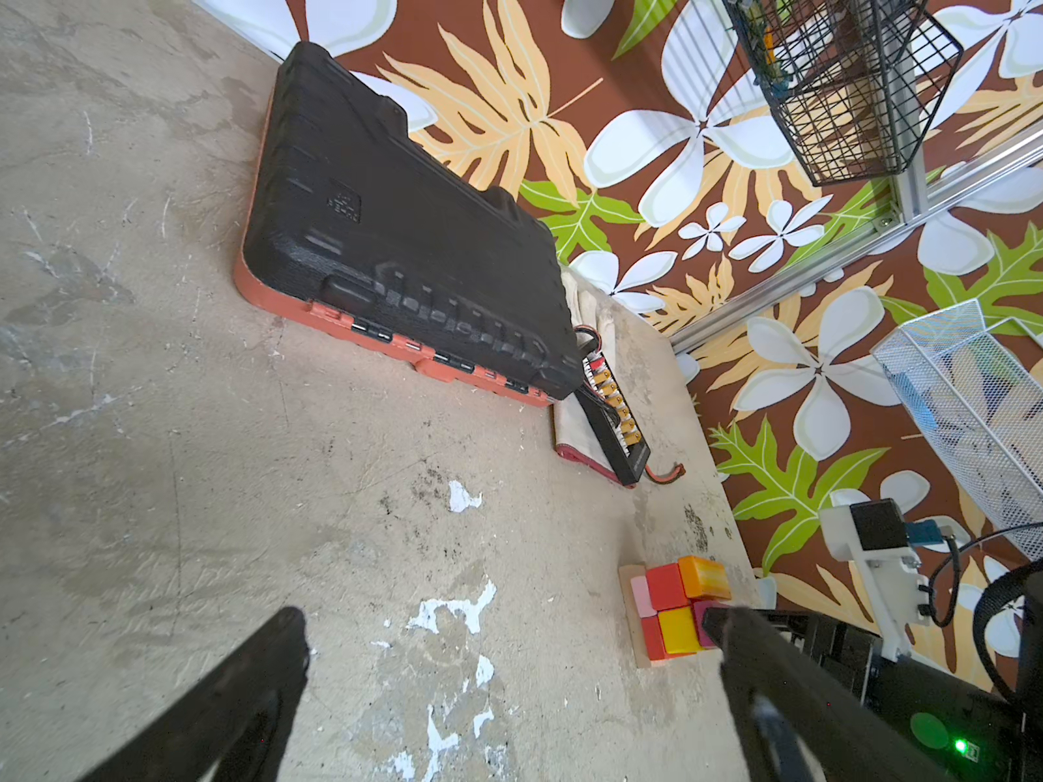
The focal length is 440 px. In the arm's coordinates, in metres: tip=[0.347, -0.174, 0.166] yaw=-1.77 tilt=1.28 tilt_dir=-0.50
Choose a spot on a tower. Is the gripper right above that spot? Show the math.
Tower: at (678, 613)
Going straight down, the gripper lands at: (243, 708)
Offset right in the picture ≈ 0.288 m
Offset up in the picture ≈ 0.071 m
Picture right, in the arm's axes = (cos(yaw), sin(yaw)) = (cos(-1.77), sin(-1.77)) = (-0.198, -0.980)
Picture up, in the arm's axes = (-sin(yaw), cos(yaw)) = (0.980, -0.198)
Move = offset right · picture right + offset up · picture up = 0.288 · (-0.198, -0.980) + 0.071 · (0.980, -0.198) = (0.013, -0.296) m
Target = tip + move = (0.347, -0.174) + (0.013, -0.296) = (0.360, -0.470) m
Length of the move = √(0.013² + (-0.296)²) = 0.296 m
Lined up (within 0.02 m)? 0.296 ≥ 0.02, so no
